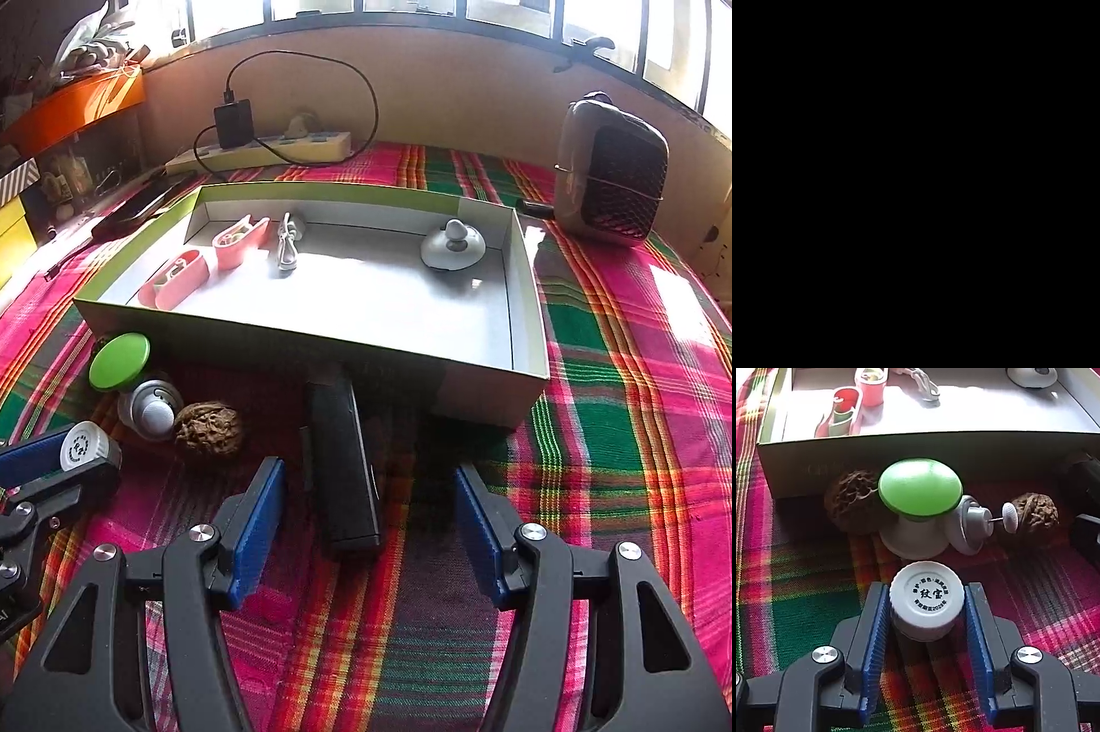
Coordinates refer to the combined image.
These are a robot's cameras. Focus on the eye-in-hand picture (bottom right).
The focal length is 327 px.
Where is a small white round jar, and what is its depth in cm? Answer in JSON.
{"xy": [926, 600], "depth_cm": 11.1}
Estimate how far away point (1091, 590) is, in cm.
14.1
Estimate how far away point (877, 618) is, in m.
0.098
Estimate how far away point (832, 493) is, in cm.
13.3
